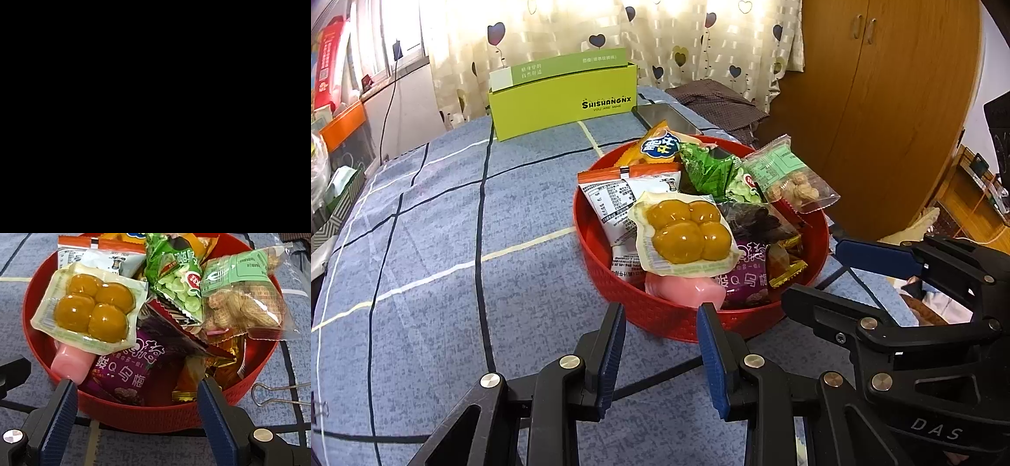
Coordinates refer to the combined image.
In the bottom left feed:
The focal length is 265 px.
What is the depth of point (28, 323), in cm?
19.3
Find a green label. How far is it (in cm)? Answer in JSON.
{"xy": [239, 269], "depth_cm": 16.6}
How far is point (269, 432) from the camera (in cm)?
7.3
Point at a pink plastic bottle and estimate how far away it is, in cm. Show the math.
Location: (71, 364)
Edges: (54, 357), (89, 371)
Size in the image = √((89 - 54)² + (371 - 357)²) = 38 px
True size ≈ 2.5 cm
Distance from the camera = focal length · true size / size in the image = 265 · 2.5 / 38 = 17.4 cm
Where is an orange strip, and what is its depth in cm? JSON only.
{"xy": [73, 240], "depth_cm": 23.7}
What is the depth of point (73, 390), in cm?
11.3
